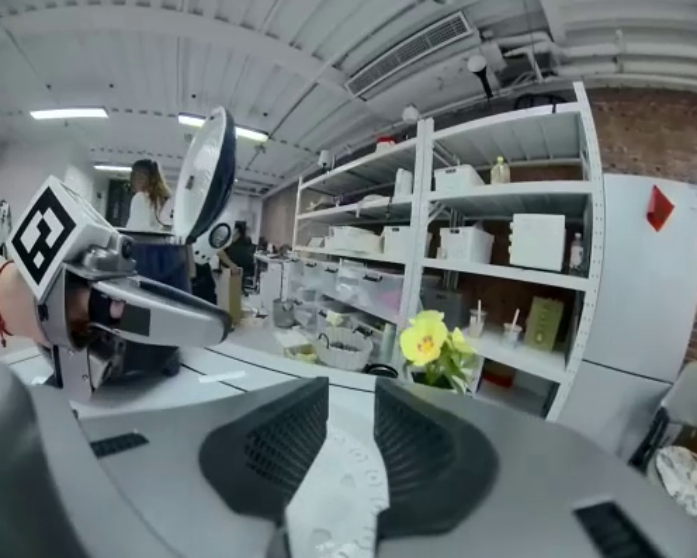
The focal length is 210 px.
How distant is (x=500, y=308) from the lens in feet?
4.465

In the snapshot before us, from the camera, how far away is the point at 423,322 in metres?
0.252

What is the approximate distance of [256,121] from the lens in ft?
8.349

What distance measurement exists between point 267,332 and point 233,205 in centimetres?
486.2

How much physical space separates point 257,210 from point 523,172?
6343 mm

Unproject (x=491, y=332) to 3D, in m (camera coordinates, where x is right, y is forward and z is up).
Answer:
(0.874, 1.137, -0.332)

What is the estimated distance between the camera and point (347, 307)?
2.069 metres

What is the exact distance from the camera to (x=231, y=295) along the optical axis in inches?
81.12

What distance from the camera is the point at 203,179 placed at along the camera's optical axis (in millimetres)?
336

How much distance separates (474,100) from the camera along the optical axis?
1.296 metres

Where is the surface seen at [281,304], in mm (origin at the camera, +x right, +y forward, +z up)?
(-825, 2550, -315)

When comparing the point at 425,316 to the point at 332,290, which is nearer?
the point at 425,316

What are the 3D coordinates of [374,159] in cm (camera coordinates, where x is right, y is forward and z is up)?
(21.5, 162.1, 100.0)

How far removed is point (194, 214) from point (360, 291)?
1.369m

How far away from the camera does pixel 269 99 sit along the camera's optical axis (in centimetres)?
205.1

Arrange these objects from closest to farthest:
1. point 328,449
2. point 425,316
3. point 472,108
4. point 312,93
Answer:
point 328,449, point 425,316, point 472,108, point 312,93

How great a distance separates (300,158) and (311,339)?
360.2cm

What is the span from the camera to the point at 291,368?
1.187 feet

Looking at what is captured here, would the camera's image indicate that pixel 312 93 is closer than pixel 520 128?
No

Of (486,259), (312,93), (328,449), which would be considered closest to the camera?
(328,449)

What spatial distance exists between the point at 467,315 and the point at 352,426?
1186 millimetres

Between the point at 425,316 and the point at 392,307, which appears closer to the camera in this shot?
the point at 425,316

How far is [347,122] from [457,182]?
7.469 feet
